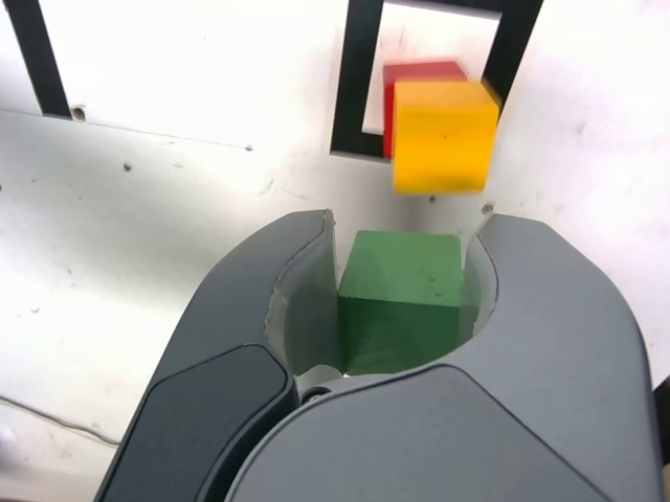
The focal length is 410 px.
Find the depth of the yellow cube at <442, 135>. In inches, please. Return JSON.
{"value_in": 7}

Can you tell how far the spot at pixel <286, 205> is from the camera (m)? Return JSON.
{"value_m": 0.29}

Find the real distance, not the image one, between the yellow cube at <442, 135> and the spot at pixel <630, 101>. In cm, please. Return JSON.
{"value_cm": 14}

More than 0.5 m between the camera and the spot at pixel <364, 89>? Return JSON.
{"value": false}

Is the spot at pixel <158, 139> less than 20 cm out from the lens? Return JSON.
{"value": false}

